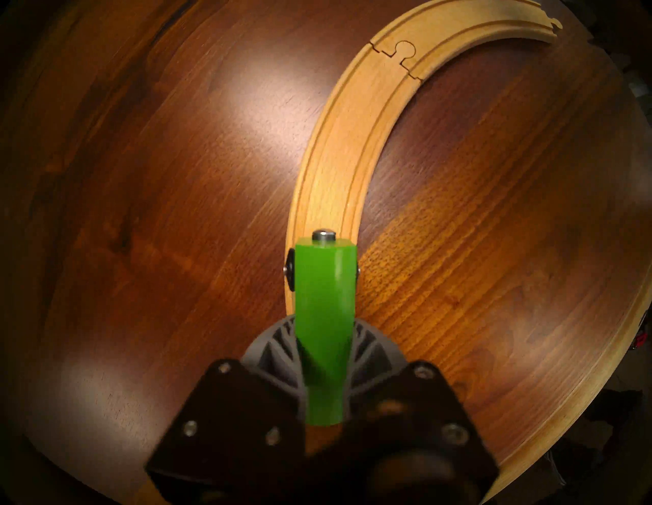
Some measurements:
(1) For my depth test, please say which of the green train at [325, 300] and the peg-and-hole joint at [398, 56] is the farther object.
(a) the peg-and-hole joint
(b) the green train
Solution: a
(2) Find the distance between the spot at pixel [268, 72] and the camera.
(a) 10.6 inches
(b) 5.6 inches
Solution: b
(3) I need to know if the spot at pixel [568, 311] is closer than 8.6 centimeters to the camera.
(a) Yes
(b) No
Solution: b
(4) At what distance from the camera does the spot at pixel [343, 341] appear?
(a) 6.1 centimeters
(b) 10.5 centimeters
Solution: b
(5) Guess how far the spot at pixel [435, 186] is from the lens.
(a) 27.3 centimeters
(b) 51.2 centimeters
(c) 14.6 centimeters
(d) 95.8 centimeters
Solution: c
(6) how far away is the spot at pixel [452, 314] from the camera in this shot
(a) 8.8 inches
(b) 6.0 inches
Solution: b
